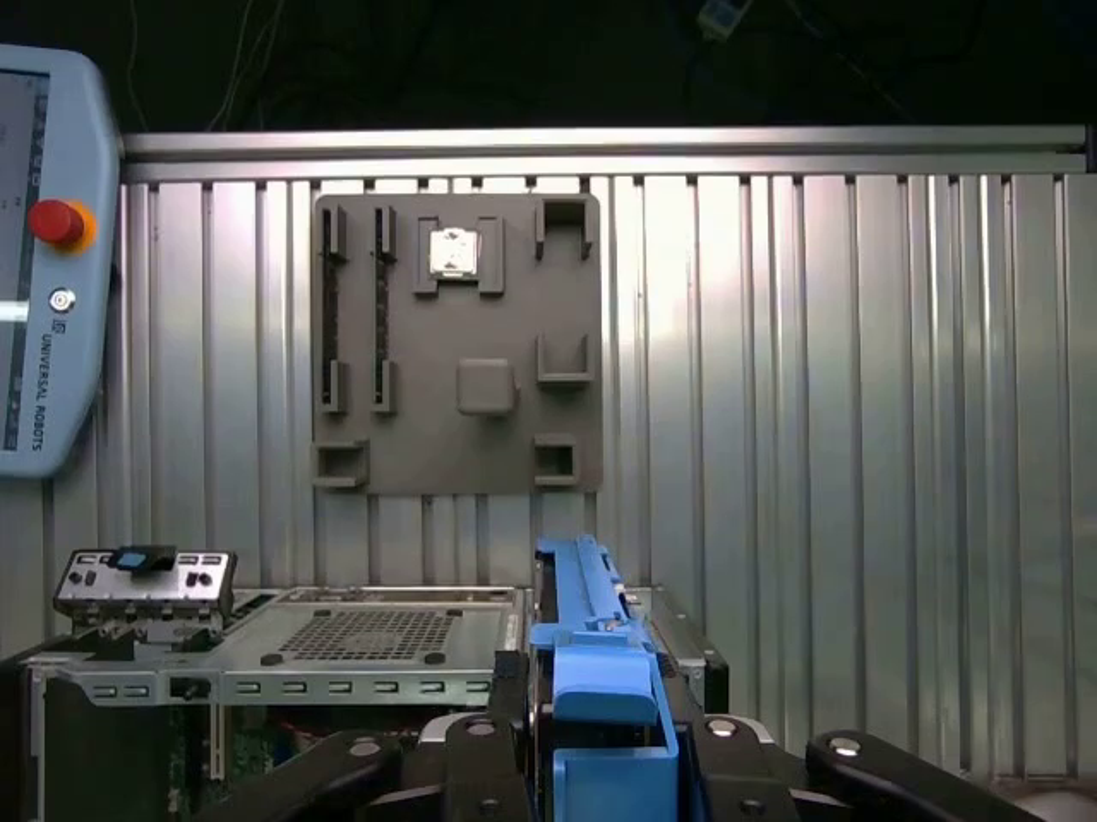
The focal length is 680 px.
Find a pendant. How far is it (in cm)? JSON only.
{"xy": [43, 257], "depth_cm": 45.9}
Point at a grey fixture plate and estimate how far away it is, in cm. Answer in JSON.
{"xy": [458, 343], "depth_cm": 49.0}
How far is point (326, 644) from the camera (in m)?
0.362
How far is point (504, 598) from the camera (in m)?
0.456
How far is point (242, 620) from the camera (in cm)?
40.3
